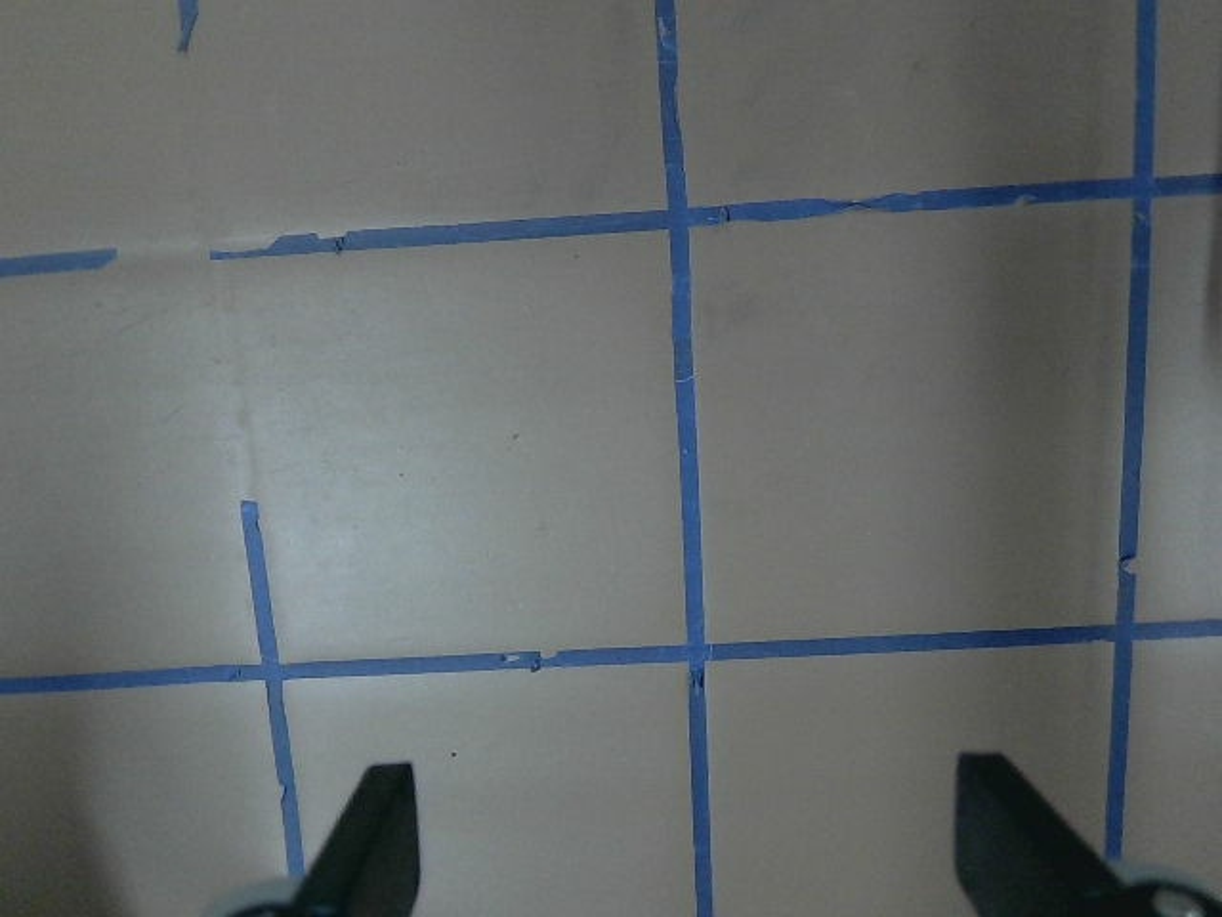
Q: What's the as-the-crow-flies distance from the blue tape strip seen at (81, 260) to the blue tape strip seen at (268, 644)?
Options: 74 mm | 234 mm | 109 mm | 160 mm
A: 234 mm
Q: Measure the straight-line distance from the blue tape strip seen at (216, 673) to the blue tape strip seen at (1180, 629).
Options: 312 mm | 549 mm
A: 549 mm
